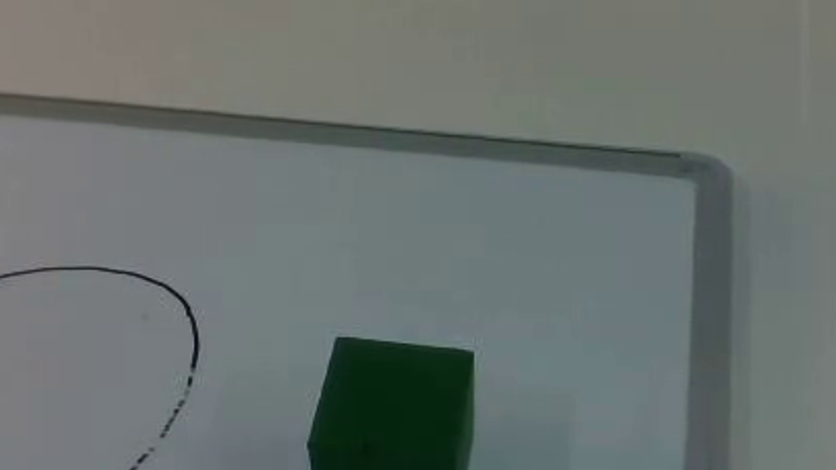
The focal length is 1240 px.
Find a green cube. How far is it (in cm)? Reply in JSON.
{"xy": [391, 438], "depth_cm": 41.2}
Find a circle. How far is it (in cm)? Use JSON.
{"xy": [29, 403], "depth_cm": 48.2}
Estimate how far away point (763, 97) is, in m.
0.621
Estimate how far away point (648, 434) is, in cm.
47.7
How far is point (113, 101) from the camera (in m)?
0.613
